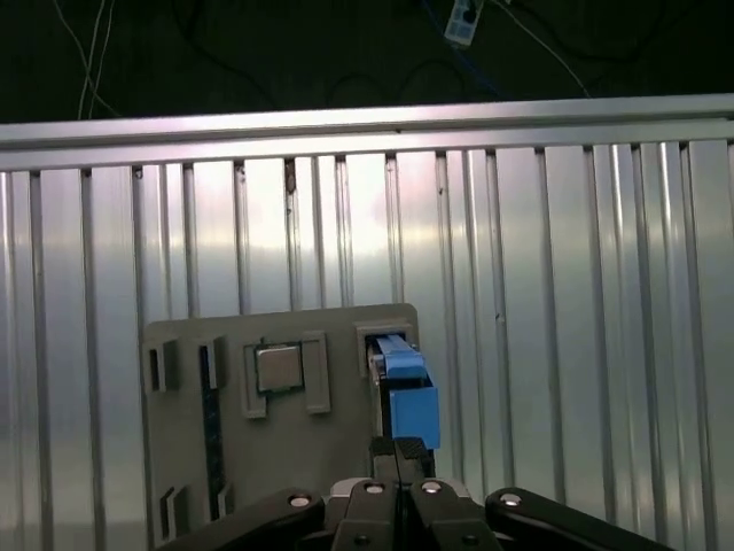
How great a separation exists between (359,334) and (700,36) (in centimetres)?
146.0

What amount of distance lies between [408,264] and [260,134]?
0.157 m

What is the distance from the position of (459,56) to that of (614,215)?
987mm

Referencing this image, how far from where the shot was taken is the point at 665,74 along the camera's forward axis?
1207 millimetres

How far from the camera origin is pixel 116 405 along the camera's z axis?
0.348m

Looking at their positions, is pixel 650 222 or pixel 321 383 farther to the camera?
pixel 650 222

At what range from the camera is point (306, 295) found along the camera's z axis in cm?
35.4

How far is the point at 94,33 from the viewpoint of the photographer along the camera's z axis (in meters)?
1.180

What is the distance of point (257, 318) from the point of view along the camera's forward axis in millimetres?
344

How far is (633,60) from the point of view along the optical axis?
1.207 m

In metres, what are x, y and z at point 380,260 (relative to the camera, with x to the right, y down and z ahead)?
(0.012, -0.017, 0.356)

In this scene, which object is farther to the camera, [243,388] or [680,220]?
[680,220]

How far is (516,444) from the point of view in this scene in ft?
1.163

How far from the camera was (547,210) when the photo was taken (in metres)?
0.363

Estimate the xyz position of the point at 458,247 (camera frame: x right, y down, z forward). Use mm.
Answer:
(73, -28, 359)

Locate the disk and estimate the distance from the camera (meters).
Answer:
[401,389], 0.198 meters

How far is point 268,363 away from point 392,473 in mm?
213

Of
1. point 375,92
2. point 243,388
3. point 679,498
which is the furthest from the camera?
point 375,92
